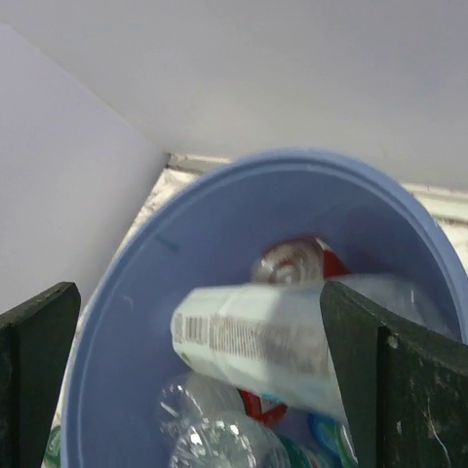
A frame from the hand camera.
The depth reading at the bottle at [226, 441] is 224 mm.
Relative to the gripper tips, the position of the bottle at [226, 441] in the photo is lower.
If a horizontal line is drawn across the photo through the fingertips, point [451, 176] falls above it.
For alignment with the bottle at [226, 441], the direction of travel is right.
